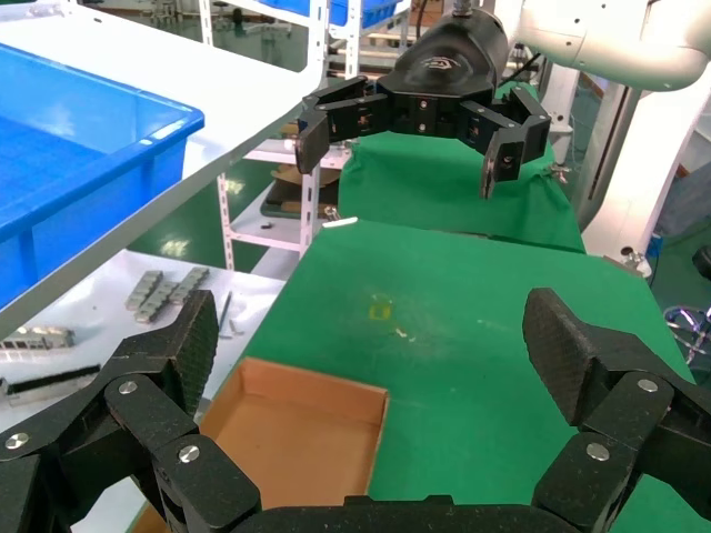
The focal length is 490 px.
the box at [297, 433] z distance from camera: 21.6 inches.
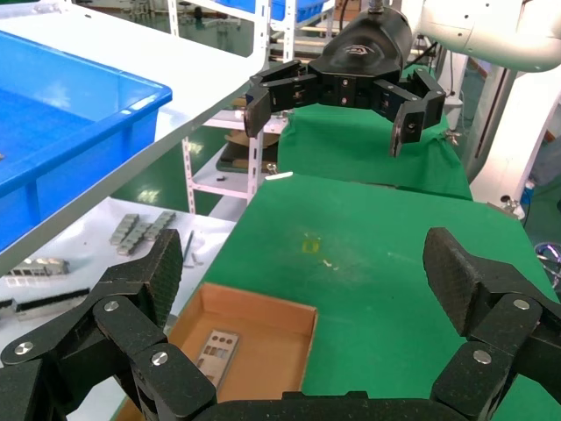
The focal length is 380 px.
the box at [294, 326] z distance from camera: 22.2 inches.
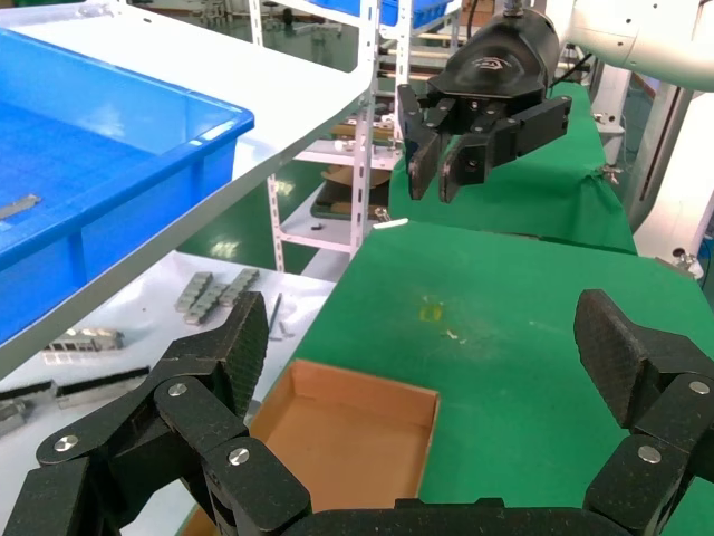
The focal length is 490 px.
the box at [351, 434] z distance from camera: 21.9 inches.
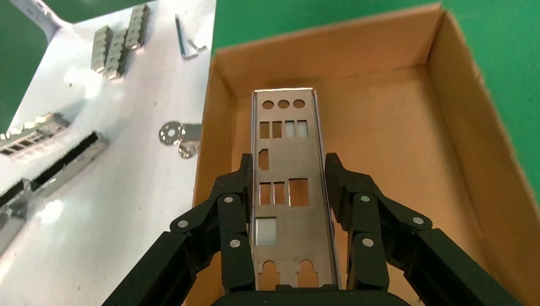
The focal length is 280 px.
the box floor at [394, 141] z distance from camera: 8.7 inches.
